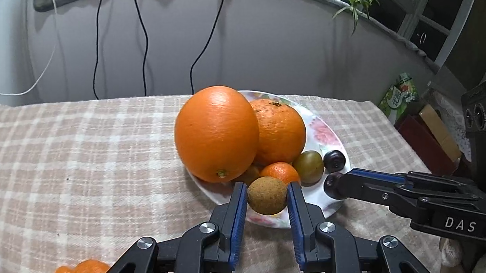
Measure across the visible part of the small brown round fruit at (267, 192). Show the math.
Physical span ≈ 2.4 cm
Edges: (267, 176), (267, 215)
Span in the image = 215 − 176 = 39 px
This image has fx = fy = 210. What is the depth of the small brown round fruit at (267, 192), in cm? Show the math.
Depth = focal length × physical span / span in the image = 210 × 2.4 / 39 = 12.9 cm
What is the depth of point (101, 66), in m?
0.33
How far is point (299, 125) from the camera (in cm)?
19.9
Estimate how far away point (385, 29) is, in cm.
53.0
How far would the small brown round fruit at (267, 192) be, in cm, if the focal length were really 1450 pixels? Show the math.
Depth = focal length × physical span / span in the image = 1450 × 2.4 / 39 = 89.2 cm
